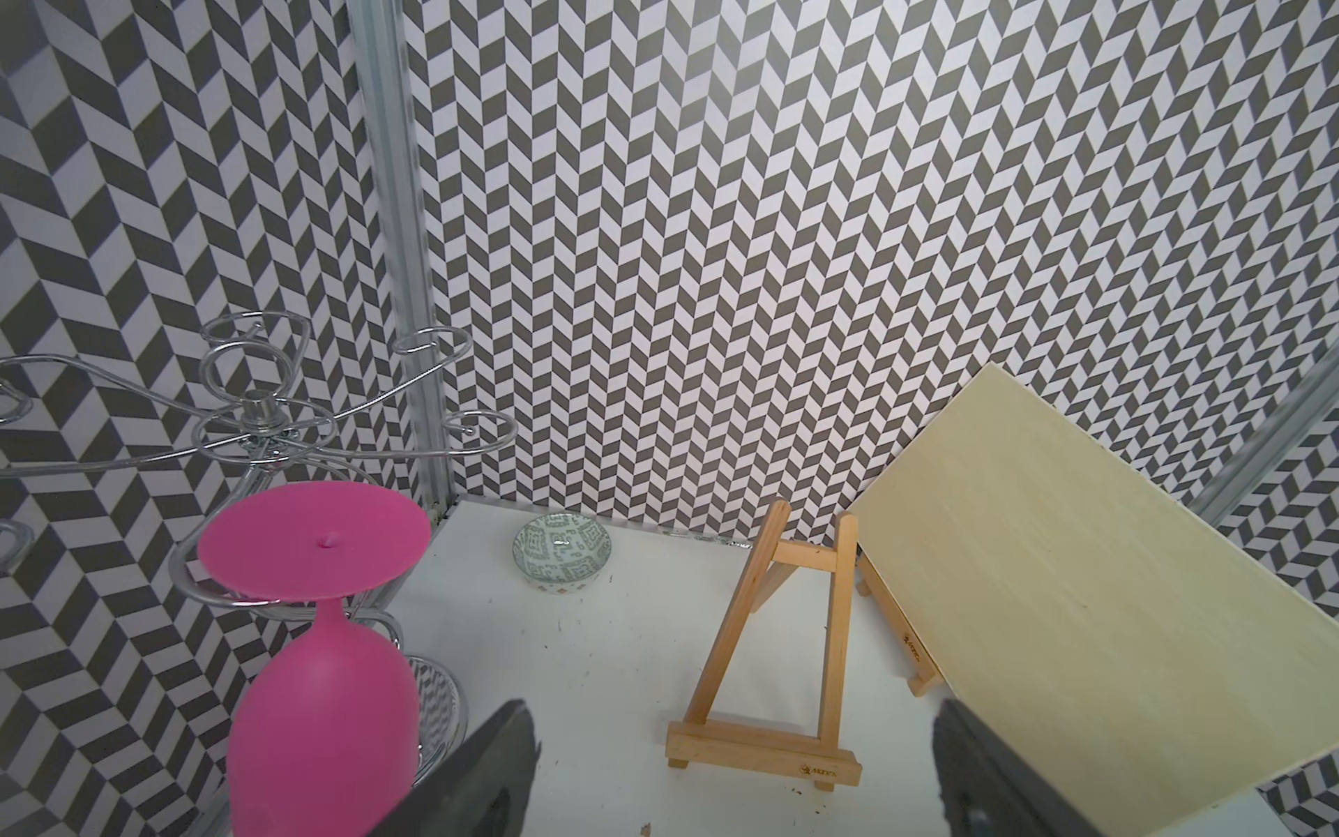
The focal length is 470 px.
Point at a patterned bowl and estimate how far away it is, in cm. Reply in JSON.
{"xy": [563, 552], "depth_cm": 64.7}
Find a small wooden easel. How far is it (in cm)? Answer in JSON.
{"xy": [761, 755], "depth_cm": 44.8}
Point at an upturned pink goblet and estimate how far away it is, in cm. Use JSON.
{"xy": [326, 653], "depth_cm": 23.8}
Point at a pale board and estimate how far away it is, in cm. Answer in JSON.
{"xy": [1051, 594], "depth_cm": 48.2}
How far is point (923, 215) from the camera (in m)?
0.538
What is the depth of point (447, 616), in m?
0.545
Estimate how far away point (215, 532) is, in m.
0.186
